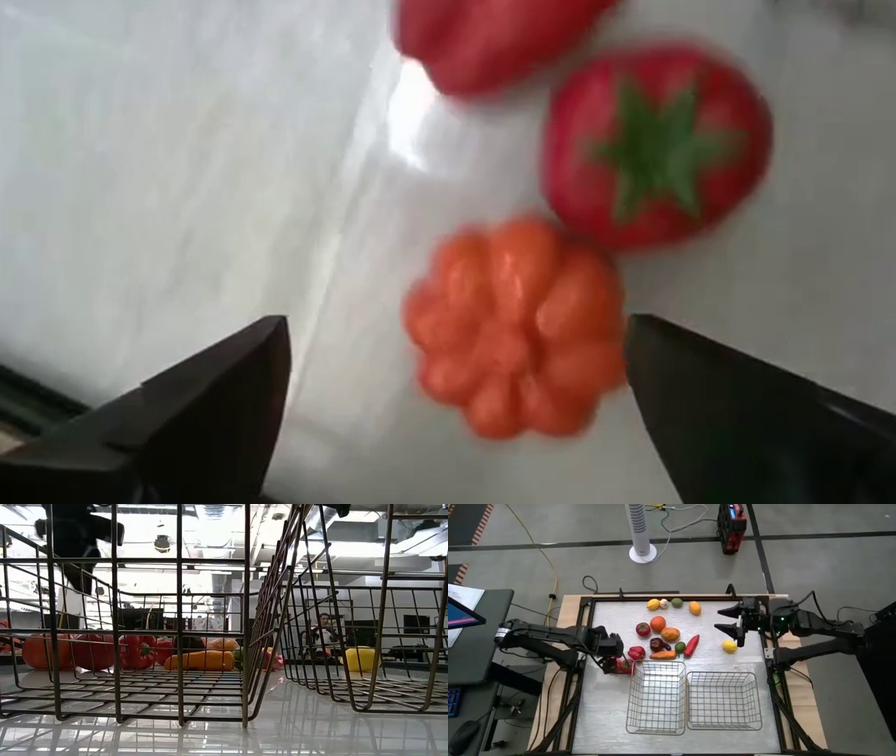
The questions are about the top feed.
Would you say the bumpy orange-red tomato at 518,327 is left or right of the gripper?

Relative to the gripper, the bumpy orange-red tomato at 518,327 is on the right.

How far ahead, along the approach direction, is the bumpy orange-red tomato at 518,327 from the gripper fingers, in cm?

Measured along the approach axis, the fingertips are short of the bumpy orange-red tomato at 518,327 by 6.5 cm.

